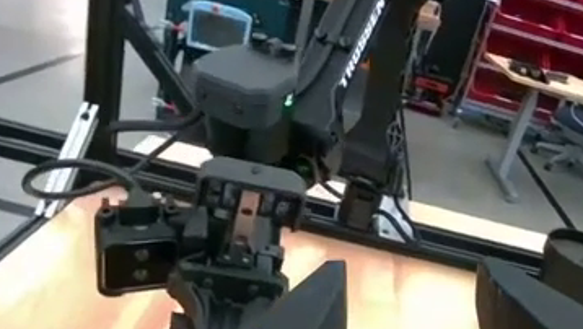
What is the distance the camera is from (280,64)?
358 mm

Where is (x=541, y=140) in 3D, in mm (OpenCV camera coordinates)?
(1964, -189, 3951)

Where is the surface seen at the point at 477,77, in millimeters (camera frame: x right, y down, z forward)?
(1470, -686, 4043)

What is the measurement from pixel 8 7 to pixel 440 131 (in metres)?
3.51

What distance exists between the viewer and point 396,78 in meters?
0.61

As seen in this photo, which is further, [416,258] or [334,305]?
[416,258]

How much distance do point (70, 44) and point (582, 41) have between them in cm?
378.8

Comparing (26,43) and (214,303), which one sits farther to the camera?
(26,43)

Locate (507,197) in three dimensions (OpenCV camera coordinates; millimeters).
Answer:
(1343, 206, 3142)

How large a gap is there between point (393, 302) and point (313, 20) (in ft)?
7.54

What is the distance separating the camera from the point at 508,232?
0.82 metres

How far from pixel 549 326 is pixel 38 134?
32.11 inches

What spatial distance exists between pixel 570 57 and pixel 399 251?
3.83 meters

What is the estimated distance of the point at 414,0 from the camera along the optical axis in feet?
1.80

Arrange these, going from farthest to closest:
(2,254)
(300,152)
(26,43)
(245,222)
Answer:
(26,43), (2,254), (300,152), (245,222)

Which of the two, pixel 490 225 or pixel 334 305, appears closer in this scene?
pixel 334 305

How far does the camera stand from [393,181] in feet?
2.30

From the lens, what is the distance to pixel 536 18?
3926 mm

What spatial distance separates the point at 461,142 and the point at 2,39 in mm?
3305

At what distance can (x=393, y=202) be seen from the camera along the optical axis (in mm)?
747

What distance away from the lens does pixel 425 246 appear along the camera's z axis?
711mm

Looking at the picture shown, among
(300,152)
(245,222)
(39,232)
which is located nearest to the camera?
(245,222)

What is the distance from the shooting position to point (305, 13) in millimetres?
2691
